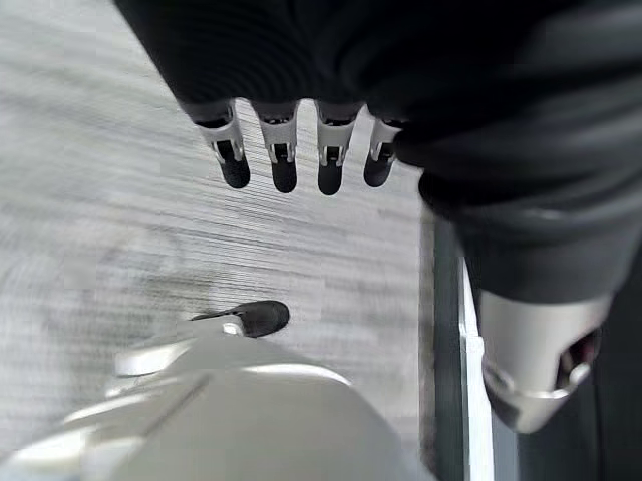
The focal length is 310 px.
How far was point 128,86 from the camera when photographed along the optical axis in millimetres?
598

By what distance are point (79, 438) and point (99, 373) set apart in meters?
0.49

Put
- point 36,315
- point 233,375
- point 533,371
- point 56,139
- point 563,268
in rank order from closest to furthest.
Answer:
point 563,268, point 533,371, point 233,375, point 36,315, point 56,139

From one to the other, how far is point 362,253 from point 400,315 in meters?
0.17

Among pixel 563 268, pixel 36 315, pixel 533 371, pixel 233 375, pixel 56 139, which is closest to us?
pixel 563 268

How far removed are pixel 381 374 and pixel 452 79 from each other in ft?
2.26

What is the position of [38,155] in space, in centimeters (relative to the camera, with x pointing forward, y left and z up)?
(53.3, 49.4, 17.6)

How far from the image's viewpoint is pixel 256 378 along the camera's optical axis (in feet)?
0.52

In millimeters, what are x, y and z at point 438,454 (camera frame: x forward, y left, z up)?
(642, -228, -402)

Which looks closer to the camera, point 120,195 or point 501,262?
point 501,262

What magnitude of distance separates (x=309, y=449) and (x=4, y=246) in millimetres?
647

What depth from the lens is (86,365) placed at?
0.51 metres

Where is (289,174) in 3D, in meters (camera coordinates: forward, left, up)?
(0.179, 0.022, 0.048)

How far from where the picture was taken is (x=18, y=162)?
1.713 ft

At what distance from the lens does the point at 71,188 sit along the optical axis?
1.777 feet

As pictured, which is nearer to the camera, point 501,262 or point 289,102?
point 501,262

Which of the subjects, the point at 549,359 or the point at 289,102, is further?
the point at 289,102

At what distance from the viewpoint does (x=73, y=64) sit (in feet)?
1.88

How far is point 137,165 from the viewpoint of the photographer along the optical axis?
1.907ft

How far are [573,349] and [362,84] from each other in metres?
0.08

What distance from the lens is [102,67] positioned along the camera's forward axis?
58.8cm

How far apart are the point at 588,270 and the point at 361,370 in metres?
0.64

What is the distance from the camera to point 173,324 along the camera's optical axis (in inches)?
22.11
